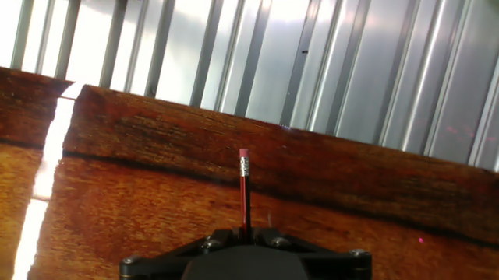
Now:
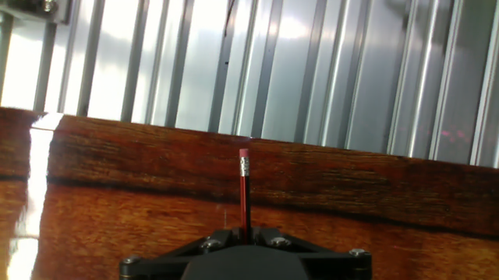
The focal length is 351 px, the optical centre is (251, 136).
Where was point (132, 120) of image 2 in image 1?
[202, 106]
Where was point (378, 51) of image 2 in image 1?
[473, 52]
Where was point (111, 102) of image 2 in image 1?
[181, 85]
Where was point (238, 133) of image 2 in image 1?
[311, 128]
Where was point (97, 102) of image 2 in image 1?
[165, 83]
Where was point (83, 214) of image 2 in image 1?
[144, 198]
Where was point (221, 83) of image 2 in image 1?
[297, 74]
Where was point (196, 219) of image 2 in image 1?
[260, 214]
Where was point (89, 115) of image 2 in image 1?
[157, 96]
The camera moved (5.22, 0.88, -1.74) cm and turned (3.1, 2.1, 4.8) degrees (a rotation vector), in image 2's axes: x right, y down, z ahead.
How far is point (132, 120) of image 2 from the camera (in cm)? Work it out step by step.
In image 1: (202, 106)
Lens distortion: small
Without the rotation = (202, 106) rotated by (-3.1, -2.1, -4.8) degrees = (187, 130)
Parallax in x = 187 - 132 = 55 px
Pixels from centre = 187 - 251 = -64 px
Depth = (focal length * move right - pixels from centre * move ahead) / parallax = (351 * 5.22 - (-64) * (-1.74)) / 55 = (1832.22 - 111.36) / 55 = 1720.86 / 55 = 31.3 cm
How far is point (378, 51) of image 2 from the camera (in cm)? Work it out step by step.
In image 1: (473, 52)
Lens distortion: small
Without the rotation = (473, 52) rotated by (-3.1, -2.1, -4.8) degrees = (446, 56)
Parallax in x = 446 - 378 = 68 px
Pixels from centre = 446 - 251 = 195 px
Depth = (focal length * move right - pixels from centre * move ahead) / parallax = (351 * 5.22 - 195 * (-1.74)) / 68 = (1832.22 - (-339.3)) / 68 = 2171.52 / 68 = 31.9 cm
